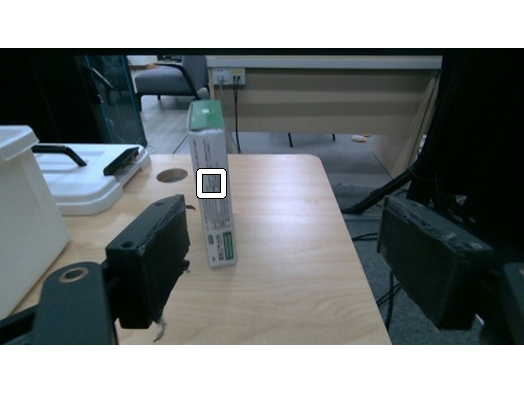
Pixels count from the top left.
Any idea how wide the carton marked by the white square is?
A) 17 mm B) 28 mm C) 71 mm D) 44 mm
B) 28 mm
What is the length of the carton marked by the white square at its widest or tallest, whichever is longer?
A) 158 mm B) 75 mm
A) 158 mm
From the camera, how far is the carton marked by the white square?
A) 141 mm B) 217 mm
B) 217 mm
